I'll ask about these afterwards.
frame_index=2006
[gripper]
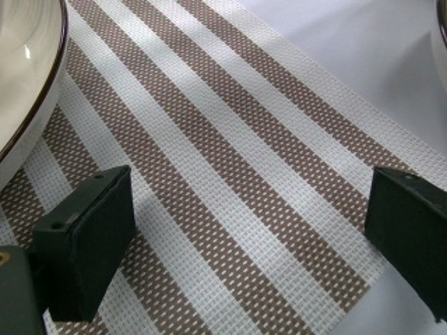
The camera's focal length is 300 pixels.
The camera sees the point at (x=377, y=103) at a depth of 12.8cm.
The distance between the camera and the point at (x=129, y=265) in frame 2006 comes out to 9.5cm.
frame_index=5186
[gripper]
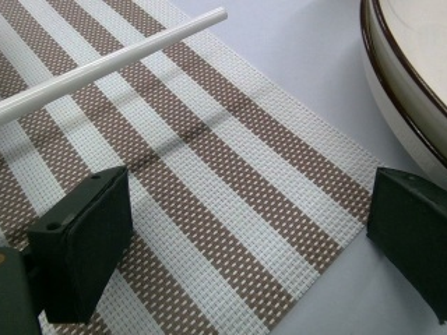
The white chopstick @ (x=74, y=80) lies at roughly 7.6cm from the camera.
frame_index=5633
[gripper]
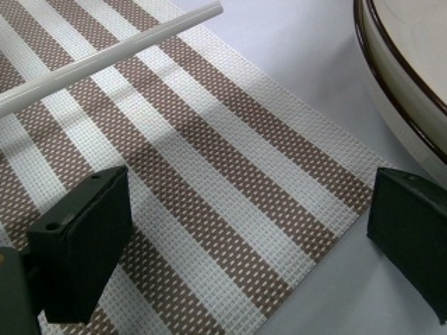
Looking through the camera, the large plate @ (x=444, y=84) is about 11.9cm away.
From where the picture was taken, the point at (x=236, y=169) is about 11.1cm away.
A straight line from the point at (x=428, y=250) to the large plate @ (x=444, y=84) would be 8.6cm long.
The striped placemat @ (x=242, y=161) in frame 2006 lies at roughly 11.4cm from the camera.
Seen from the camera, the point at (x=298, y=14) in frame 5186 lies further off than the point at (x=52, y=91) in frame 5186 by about 8.0cm.
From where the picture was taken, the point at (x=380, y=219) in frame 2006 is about 8.2cm away.
